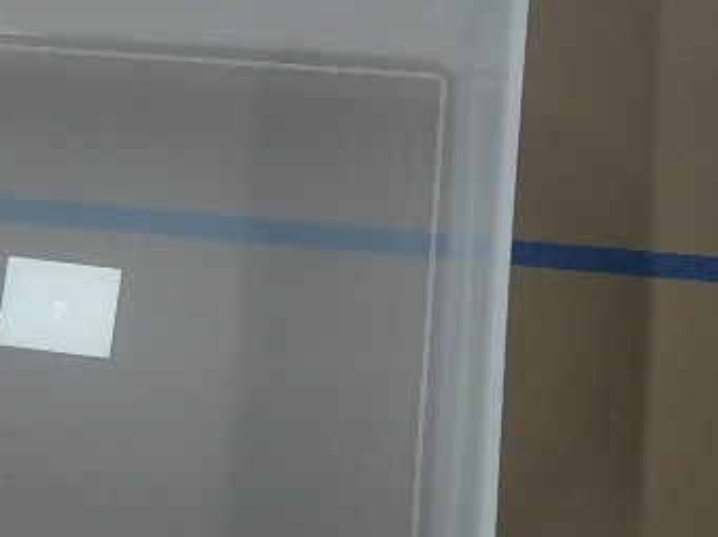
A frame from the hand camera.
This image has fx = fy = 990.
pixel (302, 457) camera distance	0.385 meters.
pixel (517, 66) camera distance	0.289 meters.
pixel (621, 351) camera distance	0.386 meters.
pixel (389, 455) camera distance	0.385 meters.
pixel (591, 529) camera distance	0.383 meters.
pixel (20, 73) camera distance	0.390 meters.
